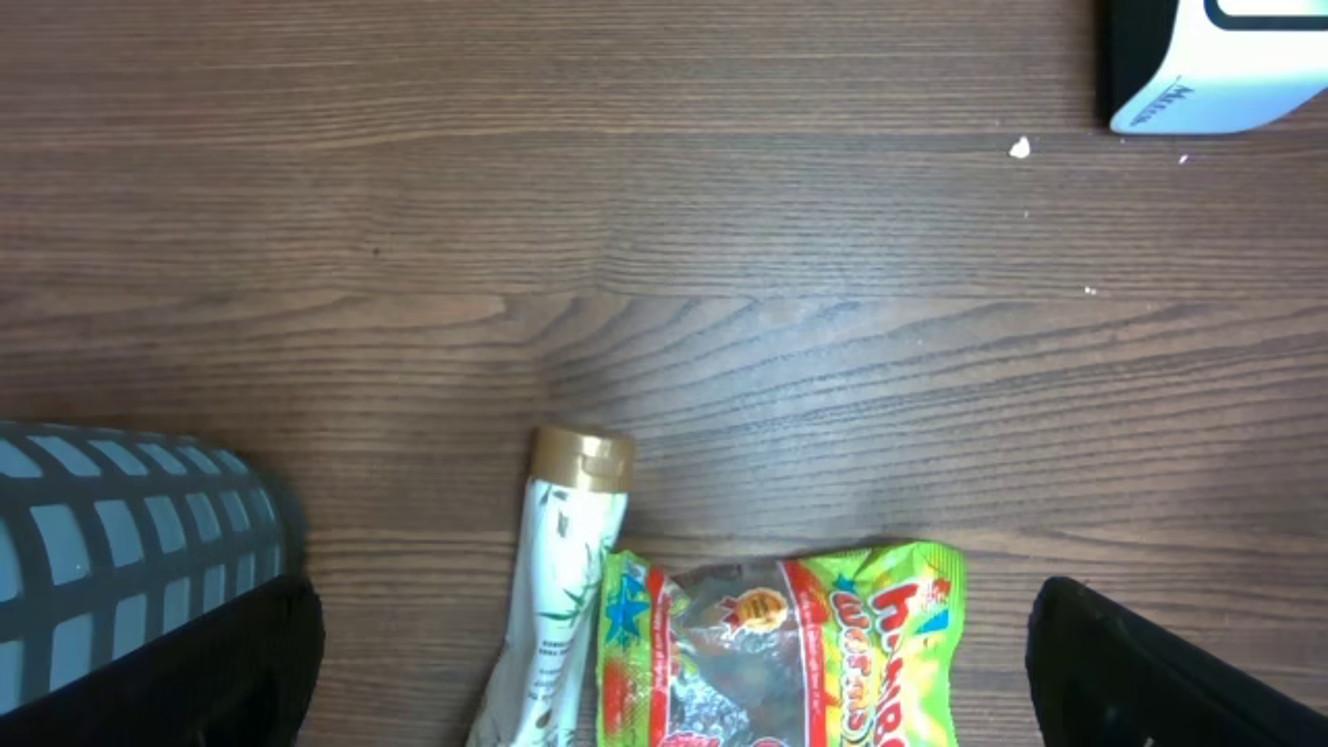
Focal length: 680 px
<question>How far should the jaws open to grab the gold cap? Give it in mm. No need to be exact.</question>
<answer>27</answer>
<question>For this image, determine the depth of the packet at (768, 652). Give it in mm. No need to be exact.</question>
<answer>306</answer>
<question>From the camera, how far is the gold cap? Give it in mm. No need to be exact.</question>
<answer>303</answer>
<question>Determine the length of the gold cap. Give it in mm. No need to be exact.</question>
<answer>45</answer>
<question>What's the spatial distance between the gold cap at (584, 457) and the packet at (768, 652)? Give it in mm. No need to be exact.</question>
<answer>122</answer>
